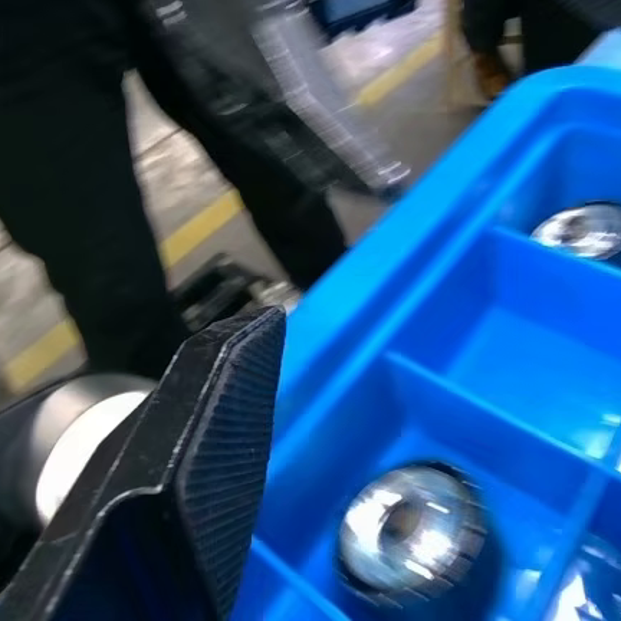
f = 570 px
depth to the roller: 12.7 centimeters
width of the roller: 3.3 centimeters
